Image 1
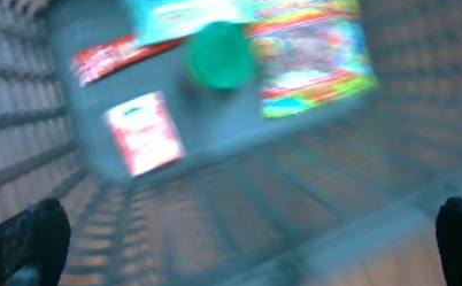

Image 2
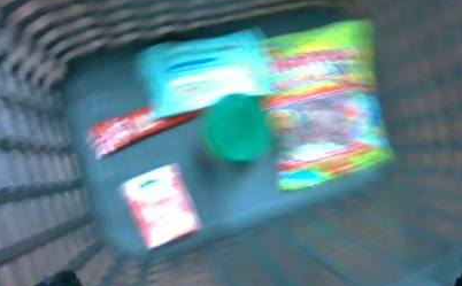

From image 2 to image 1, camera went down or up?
down
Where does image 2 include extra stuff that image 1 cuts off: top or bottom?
top
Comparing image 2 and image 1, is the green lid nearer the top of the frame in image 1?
yes
